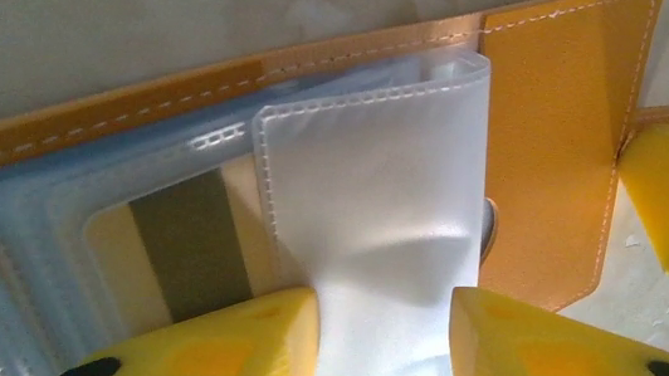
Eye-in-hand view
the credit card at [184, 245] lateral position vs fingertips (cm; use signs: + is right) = -3.1
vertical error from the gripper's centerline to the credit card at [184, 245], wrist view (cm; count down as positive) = -2.1
